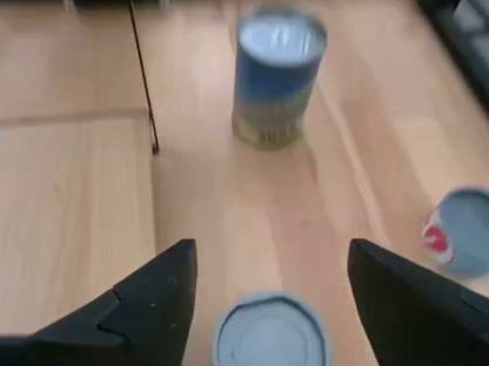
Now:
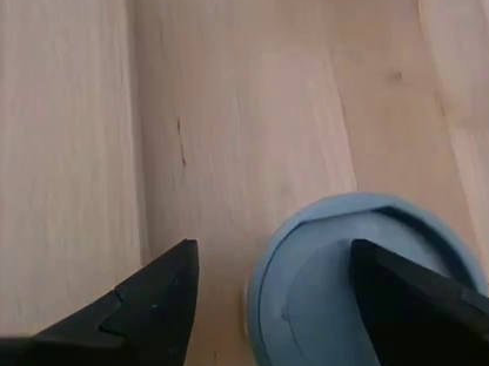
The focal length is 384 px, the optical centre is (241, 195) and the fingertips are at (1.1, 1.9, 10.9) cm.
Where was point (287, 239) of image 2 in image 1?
[232, 315]
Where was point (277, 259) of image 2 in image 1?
[228, 326]
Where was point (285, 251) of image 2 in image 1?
[231, 322]
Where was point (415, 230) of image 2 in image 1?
[302, 313]
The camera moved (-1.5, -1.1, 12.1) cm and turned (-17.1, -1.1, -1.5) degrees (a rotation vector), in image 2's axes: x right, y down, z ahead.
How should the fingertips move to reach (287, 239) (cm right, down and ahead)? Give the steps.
In image 1: (232, 315)
Lens distortion: small
Corrected for the turn = (232, 315) rotated by (17.1, 1.1, 1.5) degrees = (238, 197)
Parallax in x = 238 − 287 = -49 px
Pixels from centre = 238 − 241 = -3 px
Depth = (focal length × move right − pixels from centre × move ahead) / parallax = (384 × (-1.5) − (-3) × 12.1) / (-49) = (-576 − (-36.3)) / (-49) = -539.7 / (-49) = 11.0 cm
Right of the camera = (x − centre x) × depth / focal length = (287 − 241) × 11.0 / 384 = 1.3 cm
Down from the camera = (y − centre y) × depth / focal length = (239 − 195) × 11.0 / 384 = 1.3 cm
From the fingertips = (right, down, depth) − fingertips = (1.3, 1.3, 11.0) − (1.1, 1.9, 10.9) = (0.2, -0.6, 0.1) cm
Between the fingers? yes
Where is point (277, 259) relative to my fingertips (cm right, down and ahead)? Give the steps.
In image 1: (228, 326)
Lens distortion: small
Corrected for the turn = (228, 326) rotated by (17.1, 1.1, 1.5) degrees = (234, 206)
Parallax in y = 206 − 259 = -53 px
Pixels from centre = 206 − 195 = 11 px
Depth = (focal length × move down − pixels from centre × move ahead) / parallax = (384 × (-1.1) − 11 × 12.1) / (-53) = (-422.4 − 133.1) / (-53) = -555.5 / (-53) = 10.5 cm
Right of the camera = (x − centre x) × depth / focal length = (277 − 241) × 10.5 / 384 = 1.0 cm
Down from the camera = (y − centre y) × depth / focal length = (259 − 195) × 10.5 / 384 = 1.8 cm
From the fingertips = (right, down, depth) − fingertips = (1.0, 1.8, 10.5) − (1.1, 1.9, 10.9) = (-0.1, -0.1, -0.4) cm
Between the fingers? yes
